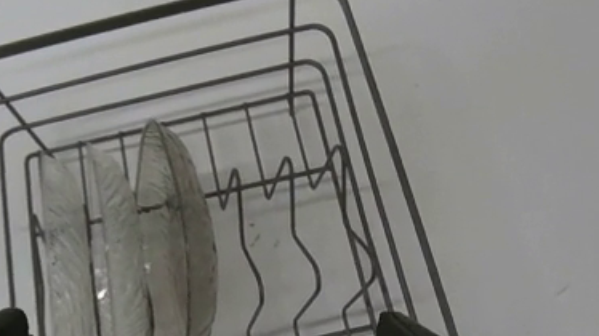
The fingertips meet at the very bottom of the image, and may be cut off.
The remaining forward travel before the fingers are even with the rack at (162, 13) is 25.4 cm.
The rack at (162, 13) lies to the gripper's left.
